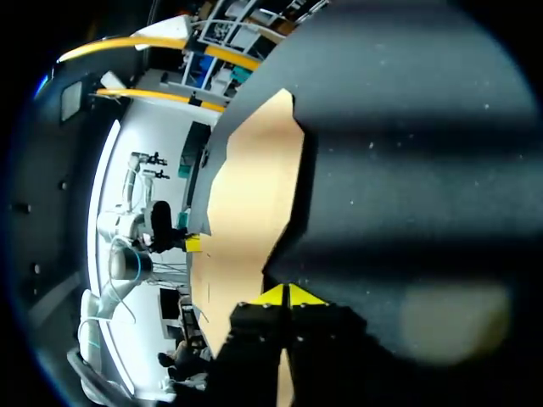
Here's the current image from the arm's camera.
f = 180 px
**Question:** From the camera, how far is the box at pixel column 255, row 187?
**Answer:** 0.171 m

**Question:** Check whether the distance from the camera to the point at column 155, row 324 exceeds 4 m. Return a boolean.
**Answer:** false

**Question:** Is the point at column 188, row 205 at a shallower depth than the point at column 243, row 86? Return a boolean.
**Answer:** false

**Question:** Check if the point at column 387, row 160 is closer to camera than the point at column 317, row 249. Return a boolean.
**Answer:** true

